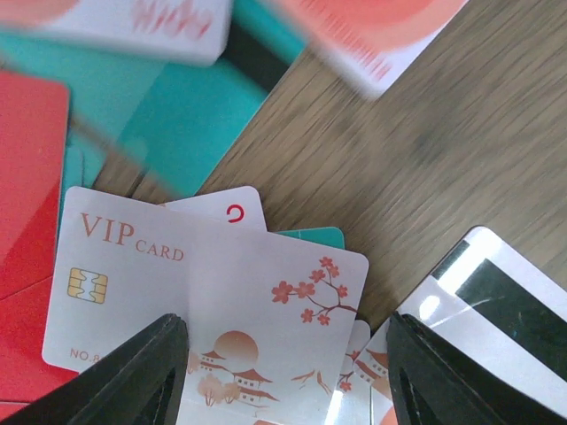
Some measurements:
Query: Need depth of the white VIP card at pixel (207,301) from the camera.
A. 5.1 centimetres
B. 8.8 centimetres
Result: B.
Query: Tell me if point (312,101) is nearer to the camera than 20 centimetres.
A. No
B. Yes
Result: B.
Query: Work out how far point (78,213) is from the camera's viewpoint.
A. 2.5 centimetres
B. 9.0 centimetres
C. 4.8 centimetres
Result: B.
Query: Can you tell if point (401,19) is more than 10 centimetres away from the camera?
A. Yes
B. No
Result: B.
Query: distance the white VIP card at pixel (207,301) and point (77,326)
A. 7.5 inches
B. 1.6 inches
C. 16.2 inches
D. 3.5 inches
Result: B.
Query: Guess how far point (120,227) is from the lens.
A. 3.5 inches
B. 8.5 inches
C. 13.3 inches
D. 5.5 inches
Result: A.
